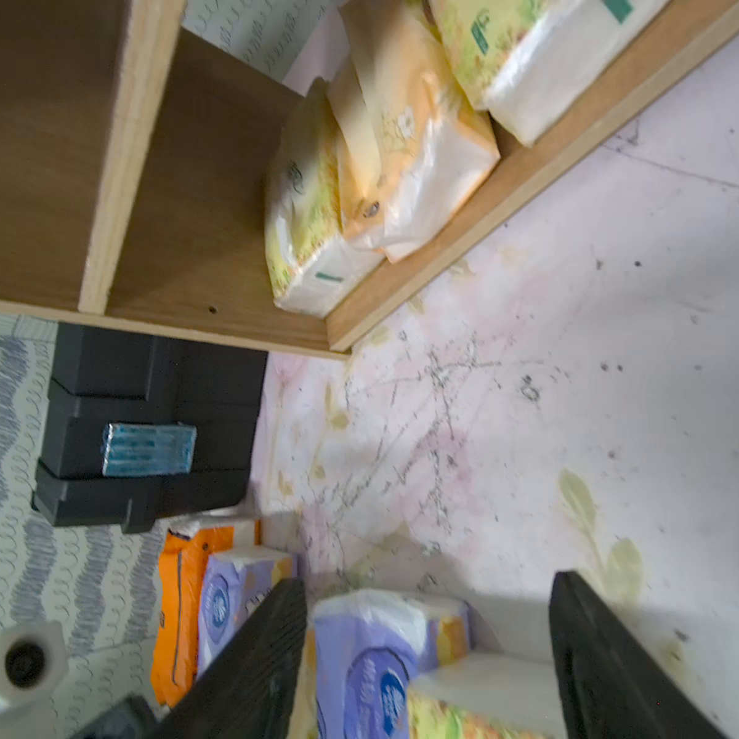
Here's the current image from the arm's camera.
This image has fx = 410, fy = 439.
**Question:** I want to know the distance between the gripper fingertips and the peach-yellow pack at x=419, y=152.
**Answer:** I estimate 6.6 inches.

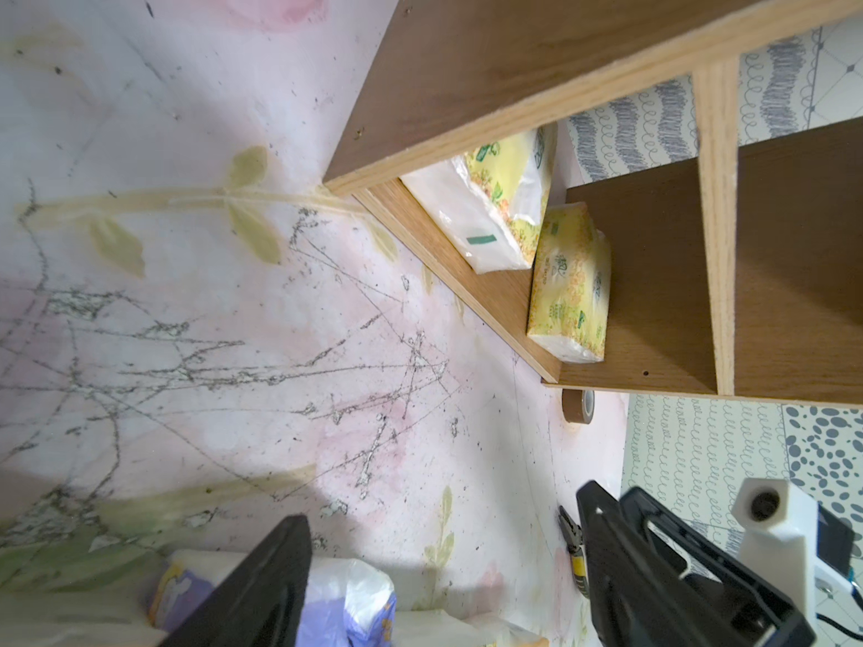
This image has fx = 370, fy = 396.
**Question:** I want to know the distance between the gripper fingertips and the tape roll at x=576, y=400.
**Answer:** I estimate 15.9 inches.

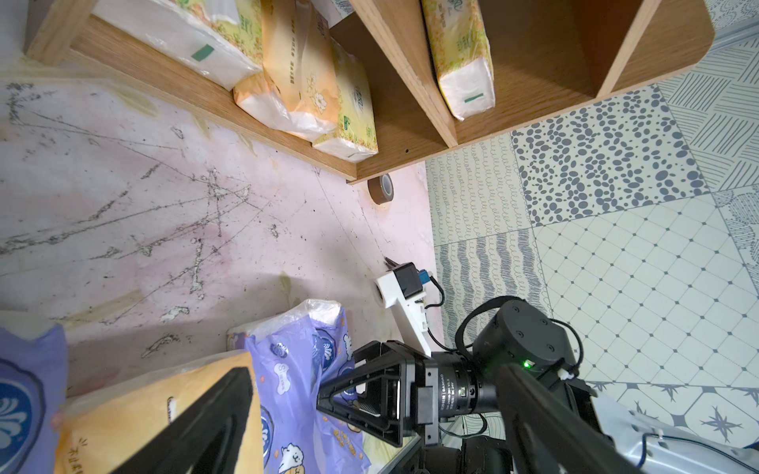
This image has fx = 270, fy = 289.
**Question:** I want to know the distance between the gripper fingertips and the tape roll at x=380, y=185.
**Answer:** I estimate 15.7 inches.

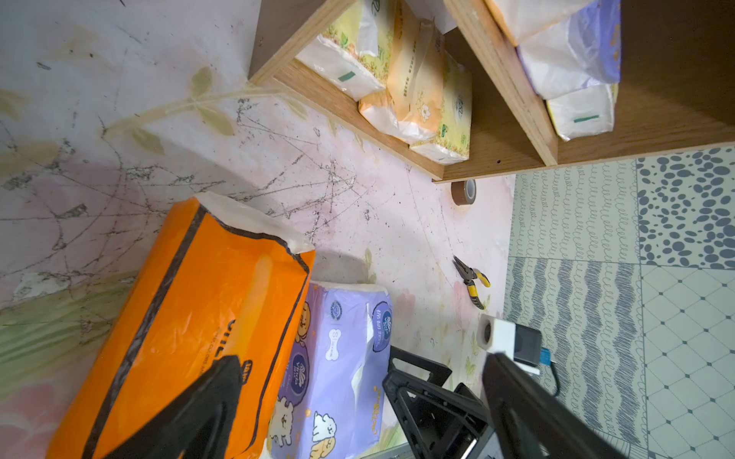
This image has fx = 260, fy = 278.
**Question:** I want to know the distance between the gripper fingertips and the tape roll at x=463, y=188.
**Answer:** I estimate 17.2 inches.

